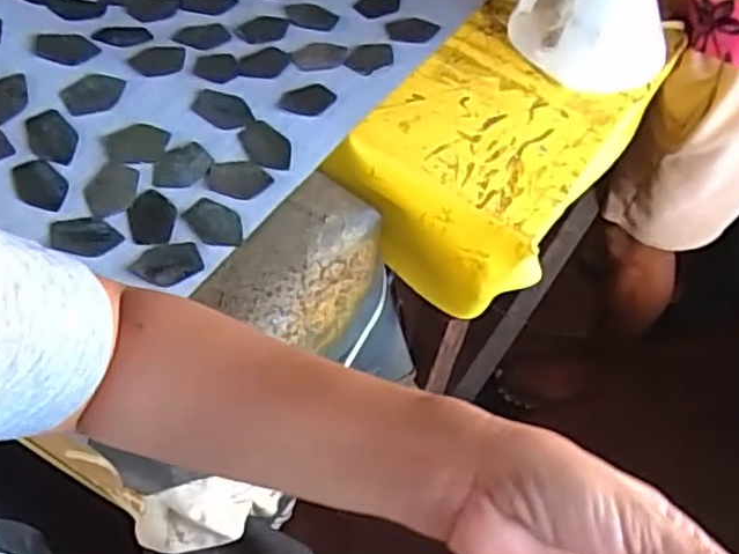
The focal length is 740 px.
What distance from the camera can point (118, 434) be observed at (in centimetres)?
36.7

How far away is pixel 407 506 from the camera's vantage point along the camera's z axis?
29.1 centimetres

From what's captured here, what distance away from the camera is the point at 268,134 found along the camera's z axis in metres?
0.672

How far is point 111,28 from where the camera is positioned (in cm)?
71.3

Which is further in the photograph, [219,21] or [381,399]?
[219,21]

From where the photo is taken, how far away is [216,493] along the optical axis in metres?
0.573

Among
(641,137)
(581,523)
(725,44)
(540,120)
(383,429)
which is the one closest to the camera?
(581,523)

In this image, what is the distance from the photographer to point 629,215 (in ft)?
3.429

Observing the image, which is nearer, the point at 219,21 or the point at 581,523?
the point at 581,523

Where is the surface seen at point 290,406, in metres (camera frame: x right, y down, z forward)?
(-0.035, 0.057, 0.319)

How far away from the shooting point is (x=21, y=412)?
1.010 ft

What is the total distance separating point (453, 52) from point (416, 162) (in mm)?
170

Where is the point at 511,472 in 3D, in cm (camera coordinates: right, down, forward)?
(5.3, 7.3, 27.7)

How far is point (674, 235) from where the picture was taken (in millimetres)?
1050

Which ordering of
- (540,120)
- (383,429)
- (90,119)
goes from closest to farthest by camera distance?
(383,429) → (90,119) → (540,120)

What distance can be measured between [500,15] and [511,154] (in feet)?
0.697

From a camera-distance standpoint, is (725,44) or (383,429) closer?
(383,429)

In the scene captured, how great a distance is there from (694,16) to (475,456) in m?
0.713

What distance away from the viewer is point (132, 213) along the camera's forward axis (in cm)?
61.2

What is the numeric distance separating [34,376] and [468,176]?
0.461 meters

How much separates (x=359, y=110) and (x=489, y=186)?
142 mm

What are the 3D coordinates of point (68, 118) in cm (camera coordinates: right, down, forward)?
(-26.1, -13.6, 64.1)

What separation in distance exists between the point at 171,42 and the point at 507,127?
1.083ft
